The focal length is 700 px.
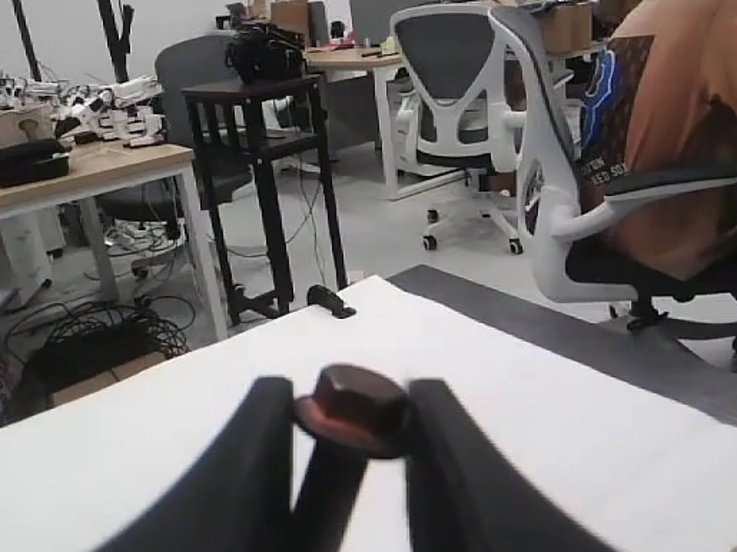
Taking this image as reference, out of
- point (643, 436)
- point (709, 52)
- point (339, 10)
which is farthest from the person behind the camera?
point (339, 10)

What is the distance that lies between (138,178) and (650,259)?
1146mm

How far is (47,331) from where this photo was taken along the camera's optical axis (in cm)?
246.4

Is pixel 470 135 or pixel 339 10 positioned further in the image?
pixel 339 10

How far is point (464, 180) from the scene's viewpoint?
3.577m

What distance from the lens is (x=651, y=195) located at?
127.9cm

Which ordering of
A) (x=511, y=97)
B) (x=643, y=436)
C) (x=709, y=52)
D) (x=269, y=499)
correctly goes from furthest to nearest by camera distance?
(x=511, y=97), (x=709, y=52), (x=643, y=436), (x=269, y=499)

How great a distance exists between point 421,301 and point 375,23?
10.601 ft

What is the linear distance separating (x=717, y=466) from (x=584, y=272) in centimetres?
109.0

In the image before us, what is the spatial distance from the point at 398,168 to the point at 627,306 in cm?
204.9

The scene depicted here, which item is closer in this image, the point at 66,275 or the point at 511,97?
the point at 511,97

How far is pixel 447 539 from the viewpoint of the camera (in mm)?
88

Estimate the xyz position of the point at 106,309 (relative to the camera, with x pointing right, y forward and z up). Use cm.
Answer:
(-95.5, 256.7, -12.2)

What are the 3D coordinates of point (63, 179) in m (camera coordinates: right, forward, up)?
(-0.677, 1.549, 0.215)

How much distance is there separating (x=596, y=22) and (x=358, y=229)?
136.2 centimetres

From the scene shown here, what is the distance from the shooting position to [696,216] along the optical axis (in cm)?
136.9

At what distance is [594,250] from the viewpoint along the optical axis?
4.989 ft

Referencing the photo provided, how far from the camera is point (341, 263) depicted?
2.307 meters

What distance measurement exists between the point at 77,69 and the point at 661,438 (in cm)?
369.8

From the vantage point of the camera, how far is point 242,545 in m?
0.072

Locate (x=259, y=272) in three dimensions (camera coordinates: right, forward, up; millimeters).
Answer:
(-424, 2737, 14)

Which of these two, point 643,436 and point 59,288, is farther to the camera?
point 59,288

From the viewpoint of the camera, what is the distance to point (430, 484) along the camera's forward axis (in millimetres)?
98
